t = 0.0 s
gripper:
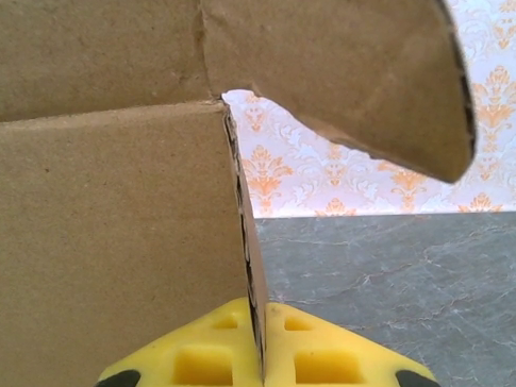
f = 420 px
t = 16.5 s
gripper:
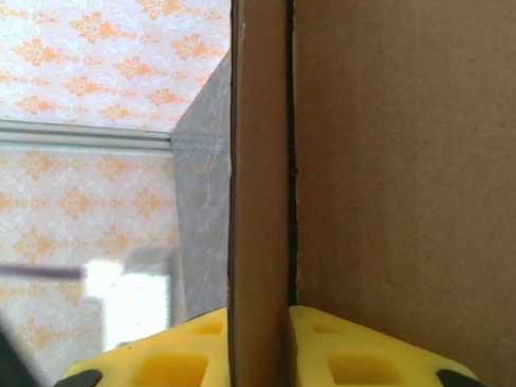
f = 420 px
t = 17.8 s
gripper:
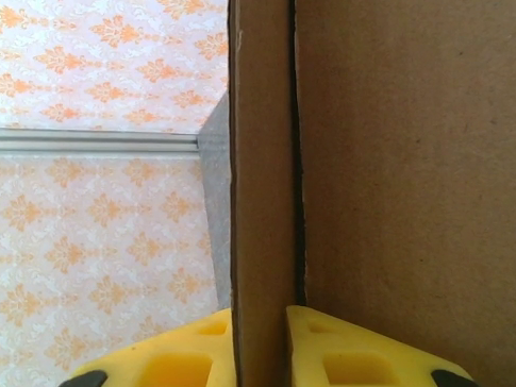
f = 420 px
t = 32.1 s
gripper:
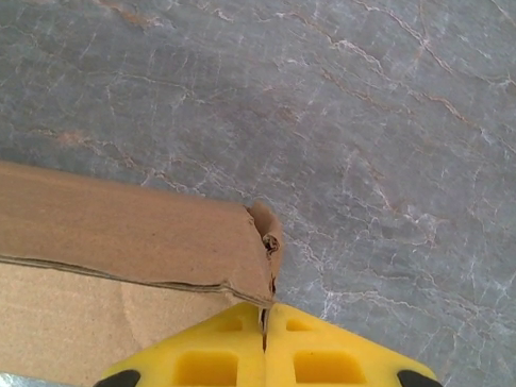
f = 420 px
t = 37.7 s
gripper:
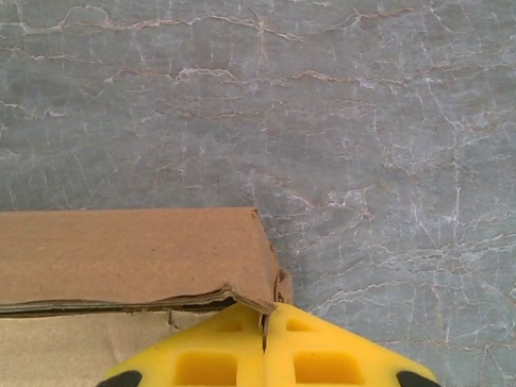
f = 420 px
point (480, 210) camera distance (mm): 274
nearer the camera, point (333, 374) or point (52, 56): point (333, 374)
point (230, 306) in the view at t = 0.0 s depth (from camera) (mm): 90
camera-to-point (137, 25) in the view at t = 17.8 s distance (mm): 481
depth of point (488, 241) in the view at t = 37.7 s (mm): 272
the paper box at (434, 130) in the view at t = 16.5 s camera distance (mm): 91
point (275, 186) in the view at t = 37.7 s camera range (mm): 278
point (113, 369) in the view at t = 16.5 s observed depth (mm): 66
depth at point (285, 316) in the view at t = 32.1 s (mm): 85
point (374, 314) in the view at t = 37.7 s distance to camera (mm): 270
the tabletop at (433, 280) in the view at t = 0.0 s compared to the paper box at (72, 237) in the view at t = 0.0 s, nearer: paper box
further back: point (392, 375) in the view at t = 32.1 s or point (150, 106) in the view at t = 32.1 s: point (150, 106) in the view at t = 32.1 s
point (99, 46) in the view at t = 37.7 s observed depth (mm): 288
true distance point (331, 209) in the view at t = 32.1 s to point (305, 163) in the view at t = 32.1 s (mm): 36
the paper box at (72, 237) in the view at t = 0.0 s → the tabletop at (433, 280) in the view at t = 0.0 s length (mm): 281
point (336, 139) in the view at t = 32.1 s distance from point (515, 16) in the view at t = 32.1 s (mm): 180
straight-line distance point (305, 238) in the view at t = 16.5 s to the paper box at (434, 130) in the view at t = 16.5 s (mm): 42
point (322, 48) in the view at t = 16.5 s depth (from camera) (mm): 108
